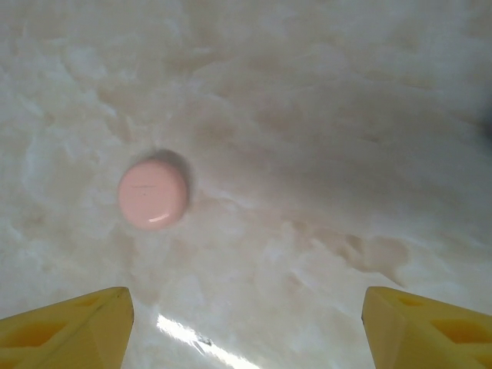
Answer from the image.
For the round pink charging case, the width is 4.8 centimetres.
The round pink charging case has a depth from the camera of 20.3 centimetres.
